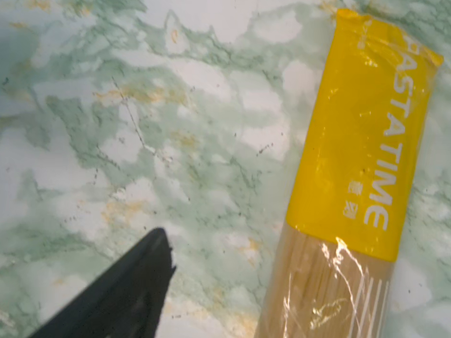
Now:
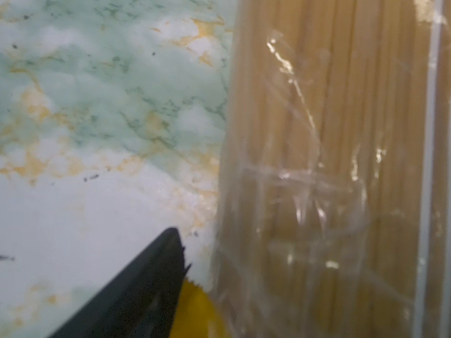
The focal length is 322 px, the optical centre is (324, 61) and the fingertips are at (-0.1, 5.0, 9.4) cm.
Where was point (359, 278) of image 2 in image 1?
out of view
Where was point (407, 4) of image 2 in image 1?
[347, 291]
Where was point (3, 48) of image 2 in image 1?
[138, 227]
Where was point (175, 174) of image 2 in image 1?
[223, 323]
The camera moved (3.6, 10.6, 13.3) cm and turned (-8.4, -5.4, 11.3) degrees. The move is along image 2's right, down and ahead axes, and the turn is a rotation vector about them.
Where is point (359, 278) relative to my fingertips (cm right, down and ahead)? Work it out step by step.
In image 1: out of view, so can't triangulate
Depth by eye ≈ 6.8 cm
Right of the camera ≈ 0.7 cm
Down from the camera ≈ 4.4 cm
From the fingertips = (right, down, depth) − fingertips = (0.7, 4.4, 6.8) − (-0.1, 5.0, 9.4) = (0.8, -0.6, -2.6) cm
Between the fingers? maybe
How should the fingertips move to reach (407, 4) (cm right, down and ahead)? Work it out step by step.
In image 1: (347, 291)
Lens distortion: small, but non-square pixels can throw off triangulation
Depth by eye ≈ 7.6 cm
Right of the camera = (x − centre x) × depth / focal length = (407 − 324) × 7.6 / 322 = 2.0 cm
Down from the camera = (y − centre y) × depth / focal length = (4 − 61) × 7.6 / 322 = -1.3 cm
From the fingertips = (right, down, depth) − fingertips = (2.0, -1.3, 7.6) − (-0.1, 5.0, 9.4) = (2.1, -6.3, -1.8) cm
Between the fingers? no
